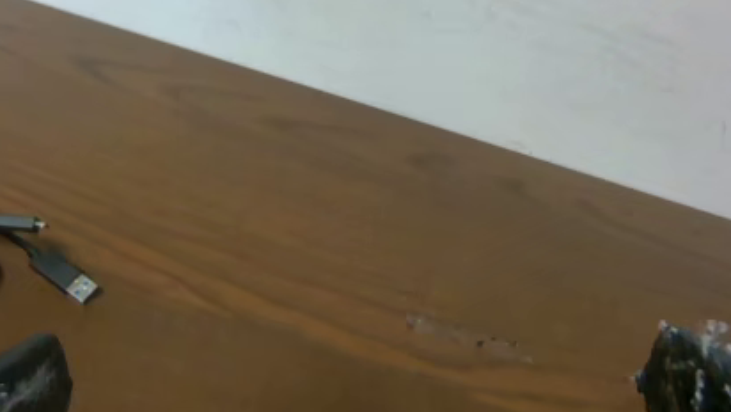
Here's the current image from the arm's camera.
(1) What's the depth to the point at (518,82) in cm?
Solution: around 58.8 centimeters
(2) Find the depth of the point at (261,182). Measure in cm.
Solution: around 44.3 centimeters
(3) Measure the point at (261,182) to the point at (518,82), straight line. Measure in cm.
Solution: around 29.7 centimeters
(4) From this vantage point, how far off is the point at (364,285) in cm?
Solution: around 37.9 centimeters
